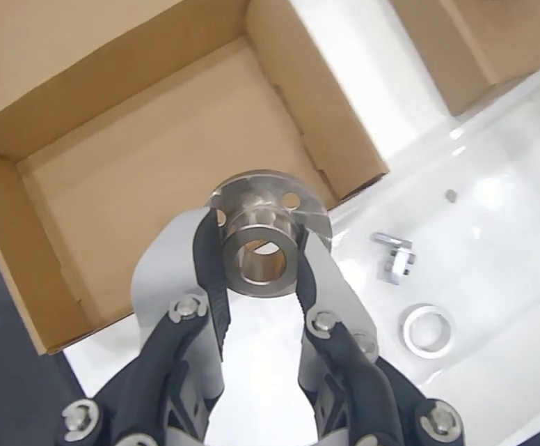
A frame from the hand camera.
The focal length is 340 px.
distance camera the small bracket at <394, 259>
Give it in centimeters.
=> 32.6 cm.
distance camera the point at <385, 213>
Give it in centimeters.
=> 34.0 cm.
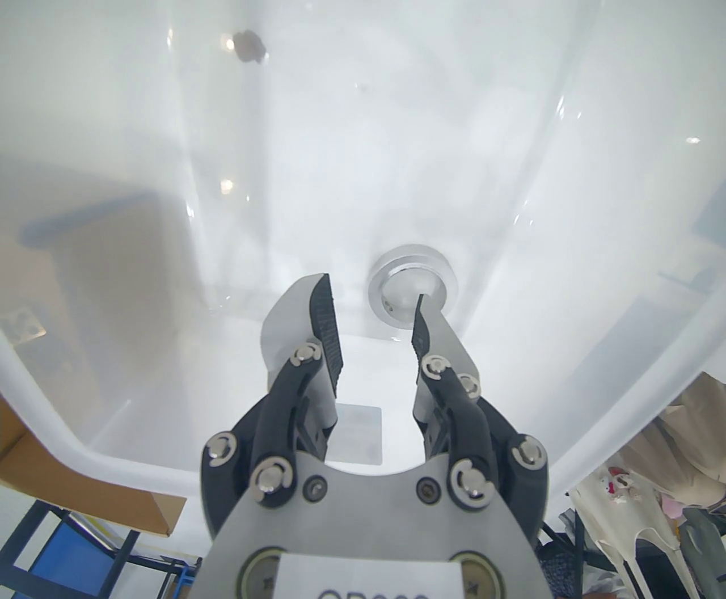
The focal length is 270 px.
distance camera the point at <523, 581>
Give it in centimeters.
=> 4.4 cm.
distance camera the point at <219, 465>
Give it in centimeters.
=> 6.7 cm.
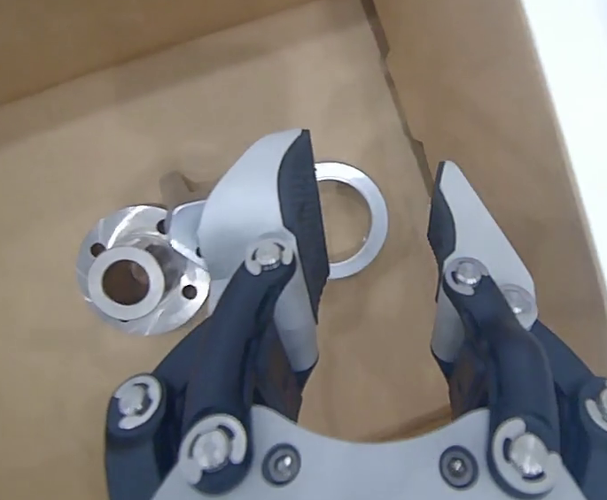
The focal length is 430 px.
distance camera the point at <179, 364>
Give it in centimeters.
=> 8.9 cm.
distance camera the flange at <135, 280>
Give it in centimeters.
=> 19.4 cm.
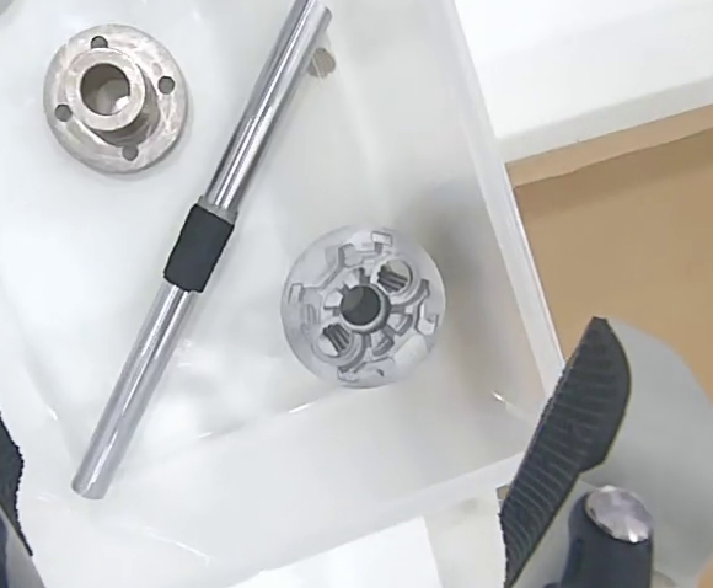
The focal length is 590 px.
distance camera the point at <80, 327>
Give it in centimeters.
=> 25.0 cm.
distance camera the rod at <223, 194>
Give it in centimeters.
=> 24.6 cm.
